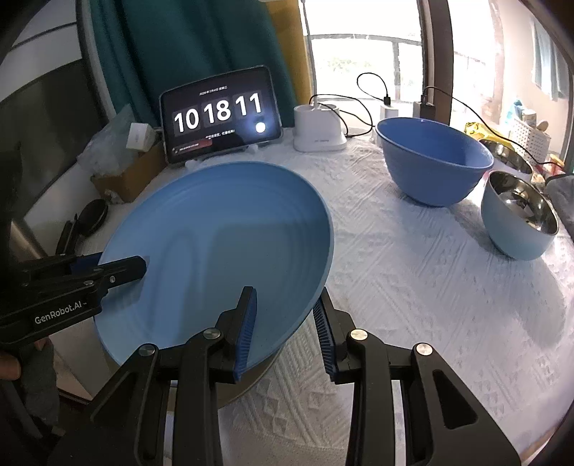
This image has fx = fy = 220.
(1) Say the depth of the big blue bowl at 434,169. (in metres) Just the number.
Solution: 0.174
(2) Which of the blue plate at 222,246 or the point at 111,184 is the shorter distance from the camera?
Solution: blue plate at 222,246
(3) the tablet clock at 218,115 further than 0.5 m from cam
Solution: no
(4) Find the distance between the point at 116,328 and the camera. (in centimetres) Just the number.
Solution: 11.2
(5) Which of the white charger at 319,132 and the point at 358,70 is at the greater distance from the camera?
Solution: point at 358,70
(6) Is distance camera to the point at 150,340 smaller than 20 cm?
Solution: yes
